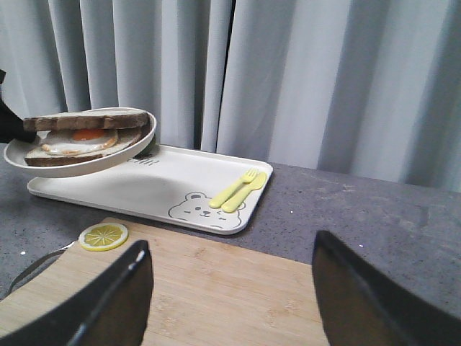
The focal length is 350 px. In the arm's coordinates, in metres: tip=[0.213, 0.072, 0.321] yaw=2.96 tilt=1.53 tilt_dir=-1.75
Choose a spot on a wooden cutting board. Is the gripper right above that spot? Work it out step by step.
Wooden cutting board: at (221, 295)
Spot straight below the gripper: below the image
Gap right in the image ≈ -0.010 m
Gap up in the image ≈ 0.198 m
Image right, in the arm's axes = (cos(yaw), sin(yaw)) = (cos(2.96), sin(2.96)) = (-0.984, 0.181)
Image up, in the arm's axes = (-sin(yaw), cos(yaw)) = (-0.181, -0.984)
Move = gap right × image right + gap up × image up = -0.010 × (-0.984, 0.181) + 0.198 × (-0.181, -0.984) = (-0.026, -0.197) m
Target = tip + move = (0.213, 0.072) + (-0.026, -0.197) = (0.187, -0.125) m
Length of the move = √((-0.026)² + (-0.197)²) = 0.199 m
Lined up (within 0.02 m)? 0.199 ≥ 0.02, so no
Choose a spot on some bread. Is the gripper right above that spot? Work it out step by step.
Bread: at (101, 118)
Spot straight below the gripper: below the image
Gap right in the image ≈ -0.162 m
Gap up in the image ≈ 0.334 m
Image right, in the arm's axes = (cos(yaw), sin(yaw)) = (cos(2.96), sin(2.96)) = (-0.984, 0.181)
Image up, in the arm's axes = (-sin(yaw), cos(yaw)) = (-0.181, -0.984)
Move = gap right × image right + gap up × image up = -0.162 × (-0.984, 0.181) + 0.334 × (-0.181, -0.984) = (0.099, -0.358) m
Target = tip + move = (0.213, 0.072) + (0.099, -0.358) = (0.312, -0.286) m
Length of the move = √(0.099² + (-0.358)²) = 0.371 m
Lined up (within 0.02 m)? 0.371 ≥ 0.02, so no
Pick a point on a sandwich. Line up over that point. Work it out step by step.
Sandwich: at (79, 137)
Spot straight below the gripper: below the image
Gap right in the image ≈ -0.195 m
Gap up in the image ≈ 0.338 m
Image right, in the arm's axes = (cos(yaw), sin(yaw)) = (cos(2.96), sin(2.96)) = (-0.984, 0.181)
Image up, in the arm's axes = (-sin(yaw), cos(yaw)) = (-0.181, -0.984)
Move = gap right × image right + gap up × image up = -0.195 × (-0.984, 0.181) + 0.338 × (-0.181, -0.984) = (0.131, -0.368) m
Target = tip + move = (0.213, 0.072) + (0.131, -0.368) = (0.344, -0.296) m
Length of the move = √(0.131² + (-0.368)²) = 0.391 m
Lined up before the move (within 0.02 m)? 0.391 ≥ 0.02, so no
